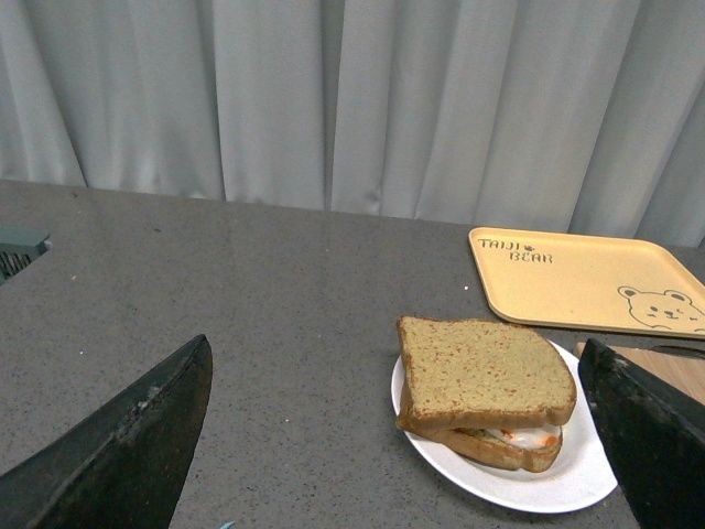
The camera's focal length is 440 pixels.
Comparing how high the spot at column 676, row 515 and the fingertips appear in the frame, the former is lower.
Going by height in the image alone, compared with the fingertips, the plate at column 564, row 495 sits lower.
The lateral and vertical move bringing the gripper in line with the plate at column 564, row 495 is 5.9 inches to the right and 9.6 inches down.
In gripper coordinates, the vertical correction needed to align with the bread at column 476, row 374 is 7.5 inches down.
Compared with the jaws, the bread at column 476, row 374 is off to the right.
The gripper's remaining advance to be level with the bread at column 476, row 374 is 7.6 inches.
